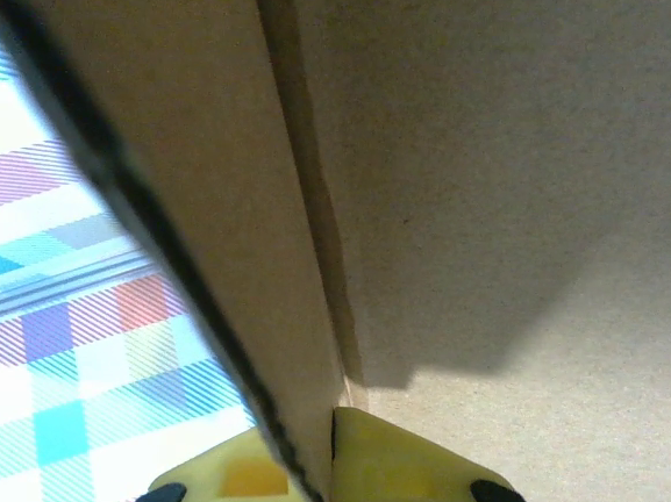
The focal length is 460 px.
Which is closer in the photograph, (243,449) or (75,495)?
(243,449)

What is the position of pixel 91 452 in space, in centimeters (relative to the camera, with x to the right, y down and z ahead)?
(-39.9, 33.0, 72.1)

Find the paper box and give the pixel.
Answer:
[511,155]

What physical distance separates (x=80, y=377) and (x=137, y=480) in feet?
0.655

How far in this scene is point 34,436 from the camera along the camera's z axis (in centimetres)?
73.2

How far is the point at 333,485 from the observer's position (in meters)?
0.062

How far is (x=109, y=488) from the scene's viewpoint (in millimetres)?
704

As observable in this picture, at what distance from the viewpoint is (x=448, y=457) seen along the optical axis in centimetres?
7.0

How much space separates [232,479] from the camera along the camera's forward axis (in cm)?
6.7

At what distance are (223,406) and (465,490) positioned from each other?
2.403ft

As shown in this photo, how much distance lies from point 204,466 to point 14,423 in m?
0.889

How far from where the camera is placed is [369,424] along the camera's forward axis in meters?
0.082

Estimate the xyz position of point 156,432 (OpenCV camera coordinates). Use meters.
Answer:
(-0.292, 0.296, 0.724)

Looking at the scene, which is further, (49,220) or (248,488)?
(49,220)

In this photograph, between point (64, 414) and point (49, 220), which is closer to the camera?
point (49, 220)

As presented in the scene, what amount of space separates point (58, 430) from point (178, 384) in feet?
0.706

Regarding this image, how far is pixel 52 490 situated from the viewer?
0.707m

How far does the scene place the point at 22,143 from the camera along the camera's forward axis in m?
0.473
